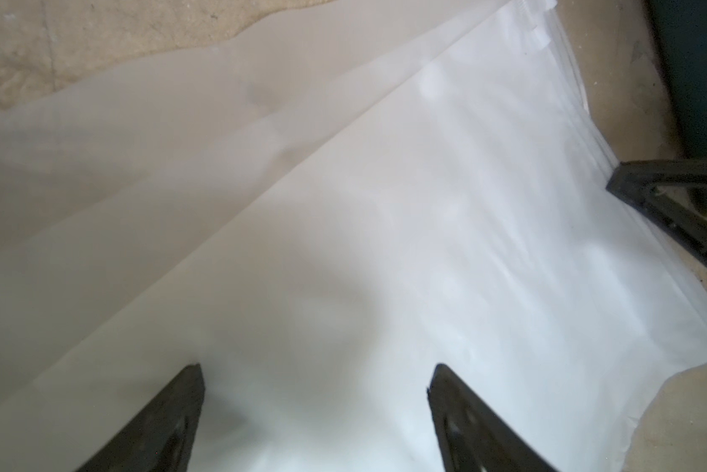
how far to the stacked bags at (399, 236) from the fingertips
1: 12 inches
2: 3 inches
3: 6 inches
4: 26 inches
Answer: 2
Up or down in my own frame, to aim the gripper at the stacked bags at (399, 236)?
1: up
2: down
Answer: 1
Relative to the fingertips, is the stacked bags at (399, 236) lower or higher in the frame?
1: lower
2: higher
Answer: 2
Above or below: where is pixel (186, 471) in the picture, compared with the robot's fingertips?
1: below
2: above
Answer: 1
